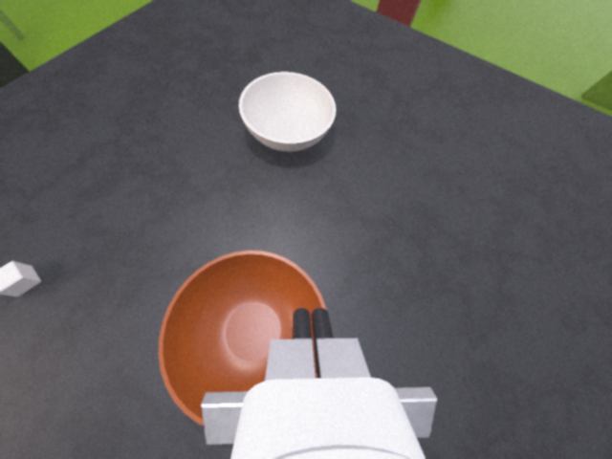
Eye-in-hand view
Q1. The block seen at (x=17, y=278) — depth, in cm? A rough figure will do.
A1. 22cm.

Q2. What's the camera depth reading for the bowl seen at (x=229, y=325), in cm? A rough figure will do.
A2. 23cm.

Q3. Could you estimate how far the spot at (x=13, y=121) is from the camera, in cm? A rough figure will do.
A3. 31cm.

